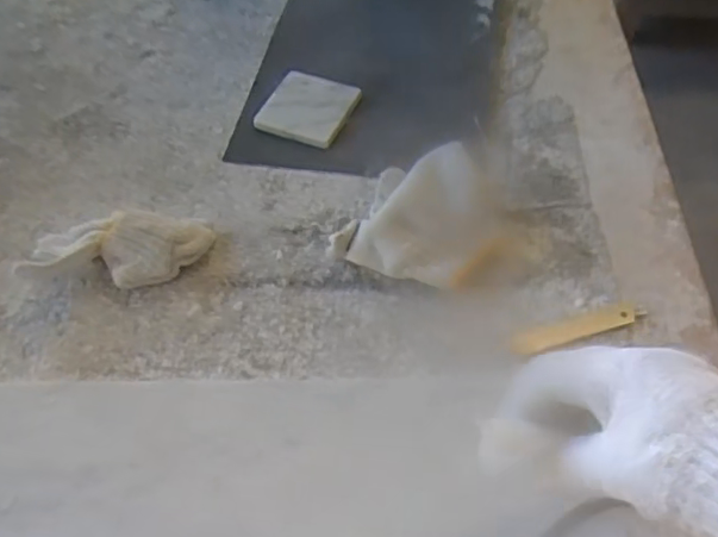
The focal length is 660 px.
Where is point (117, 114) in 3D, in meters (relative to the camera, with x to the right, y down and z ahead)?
(-0.235, -0.149, 0.643)

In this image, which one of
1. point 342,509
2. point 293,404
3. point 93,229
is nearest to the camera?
point 342,509

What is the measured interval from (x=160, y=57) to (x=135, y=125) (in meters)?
0.095

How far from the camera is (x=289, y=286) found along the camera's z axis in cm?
51.8

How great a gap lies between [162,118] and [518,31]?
1.203 ft

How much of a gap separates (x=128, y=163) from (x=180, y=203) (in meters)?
0.076

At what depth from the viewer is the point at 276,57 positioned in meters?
0.663

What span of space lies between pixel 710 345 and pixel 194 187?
428 mm

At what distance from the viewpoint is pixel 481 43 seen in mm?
652

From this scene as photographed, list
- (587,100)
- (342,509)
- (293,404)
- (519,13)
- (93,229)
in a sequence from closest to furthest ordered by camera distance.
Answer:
1. (342,509)
2. (293,404)
3. (93,229)
4. (587,100)
5. (519,13)

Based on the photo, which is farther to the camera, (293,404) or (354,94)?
(354,94)

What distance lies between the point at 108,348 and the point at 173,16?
40.0 cm

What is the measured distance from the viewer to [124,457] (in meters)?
0.441

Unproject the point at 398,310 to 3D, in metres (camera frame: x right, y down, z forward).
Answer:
(0.030, 0.032, 0.503)

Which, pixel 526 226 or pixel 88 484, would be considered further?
pixel 526 226

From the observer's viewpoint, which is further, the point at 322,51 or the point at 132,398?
the point at 322,51

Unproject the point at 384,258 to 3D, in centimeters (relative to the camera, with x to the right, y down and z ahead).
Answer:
(1.9, -0.7, 50.3)

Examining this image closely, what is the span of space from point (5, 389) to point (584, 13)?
0.639m

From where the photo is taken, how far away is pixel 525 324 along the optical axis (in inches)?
19.09

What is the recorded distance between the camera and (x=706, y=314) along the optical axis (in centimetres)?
48.7

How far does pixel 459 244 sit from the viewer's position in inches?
19.99

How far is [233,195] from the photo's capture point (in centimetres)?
57.4

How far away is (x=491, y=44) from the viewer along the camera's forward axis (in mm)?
654
